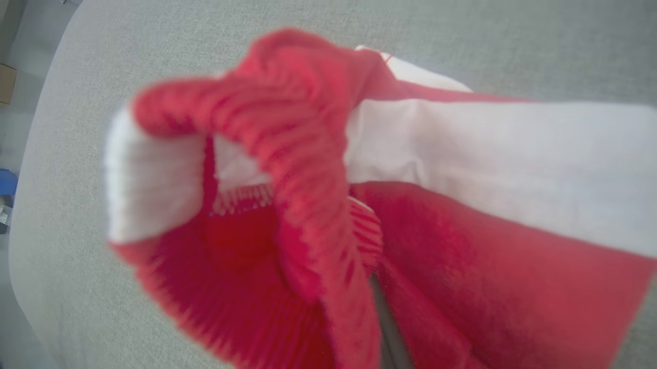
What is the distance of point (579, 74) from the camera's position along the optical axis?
0.099 meters

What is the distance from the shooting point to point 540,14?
11.0cm

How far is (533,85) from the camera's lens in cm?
10.5

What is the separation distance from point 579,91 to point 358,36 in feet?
0.367

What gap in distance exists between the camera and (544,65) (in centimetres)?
10.5

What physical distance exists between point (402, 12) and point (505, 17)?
2.04 inches

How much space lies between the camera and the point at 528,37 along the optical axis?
11.0 cm

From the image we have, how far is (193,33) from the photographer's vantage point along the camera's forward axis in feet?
0.576

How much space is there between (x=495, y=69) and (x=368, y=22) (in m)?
0.077

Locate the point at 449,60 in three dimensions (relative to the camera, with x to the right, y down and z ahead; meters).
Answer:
(0.059, -0.071, 0.122)

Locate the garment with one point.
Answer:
(308, 179)

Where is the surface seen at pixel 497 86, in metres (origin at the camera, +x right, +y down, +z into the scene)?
(0.076, -0.053, 0.111)

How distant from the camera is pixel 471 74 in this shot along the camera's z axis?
0.382 feet

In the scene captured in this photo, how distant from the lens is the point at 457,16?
0.125 metres
